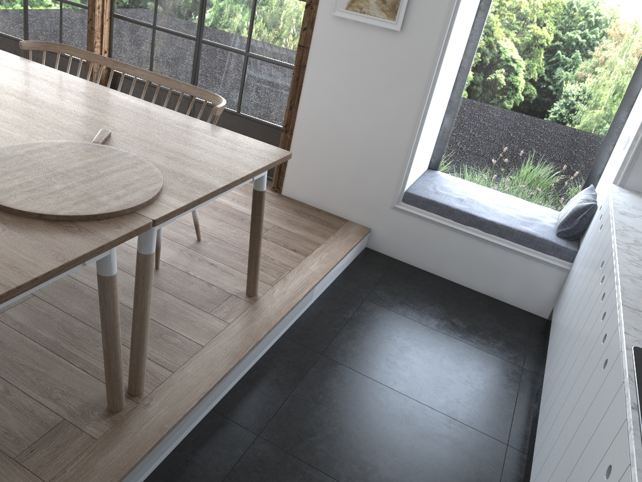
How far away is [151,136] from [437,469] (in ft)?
5.74

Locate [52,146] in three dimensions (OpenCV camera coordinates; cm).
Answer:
(-96, -34, 193)

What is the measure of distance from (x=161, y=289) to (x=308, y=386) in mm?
824

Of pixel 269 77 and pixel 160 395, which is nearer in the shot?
pixel 160 395

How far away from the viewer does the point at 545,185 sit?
3736 mm

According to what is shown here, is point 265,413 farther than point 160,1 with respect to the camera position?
No

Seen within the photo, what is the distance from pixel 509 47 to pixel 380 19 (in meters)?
0.91

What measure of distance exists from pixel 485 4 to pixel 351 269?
185cm

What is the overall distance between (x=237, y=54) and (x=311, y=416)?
256 centimetres

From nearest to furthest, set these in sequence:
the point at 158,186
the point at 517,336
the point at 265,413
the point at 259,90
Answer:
the point at 158,186 < the point at 265,413 < the point at 517,336 < the point at 259,90

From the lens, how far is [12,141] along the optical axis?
1.94 metres

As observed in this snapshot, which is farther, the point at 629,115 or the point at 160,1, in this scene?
the point at 160,1

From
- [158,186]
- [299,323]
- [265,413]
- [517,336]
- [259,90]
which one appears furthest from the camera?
[259,90]

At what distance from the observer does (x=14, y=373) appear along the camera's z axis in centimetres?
200

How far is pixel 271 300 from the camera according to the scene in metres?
2.74

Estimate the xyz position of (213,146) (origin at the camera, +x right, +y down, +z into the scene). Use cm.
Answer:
(-46, -40, 231)

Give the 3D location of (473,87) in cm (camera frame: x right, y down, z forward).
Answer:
(100, -101, 369)

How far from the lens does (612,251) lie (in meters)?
2.27

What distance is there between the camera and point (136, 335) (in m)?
1.93

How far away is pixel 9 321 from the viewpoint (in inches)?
87.3

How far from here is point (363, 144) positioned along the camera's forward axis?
138 inches

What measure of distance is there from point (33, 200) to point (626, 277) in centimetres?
195

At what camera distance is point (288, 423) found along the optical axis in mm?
2273
